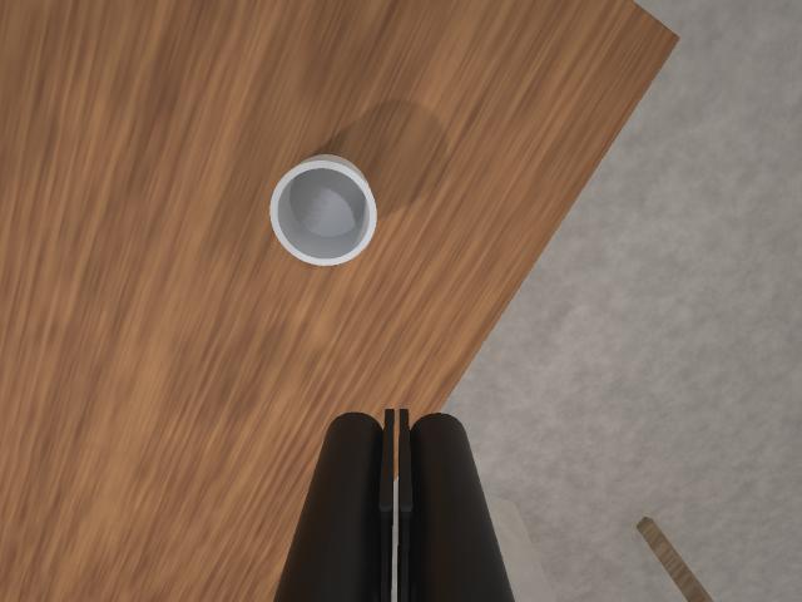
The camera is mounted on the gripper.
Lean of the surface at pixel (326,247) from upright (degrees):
1
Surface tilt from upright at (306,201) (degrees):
90
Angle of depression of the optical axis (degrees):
66
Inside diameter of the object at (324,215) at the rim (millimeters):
64
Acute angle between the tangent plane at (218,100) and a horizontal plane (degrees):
0
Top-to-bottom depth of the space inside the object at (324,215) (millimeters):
59
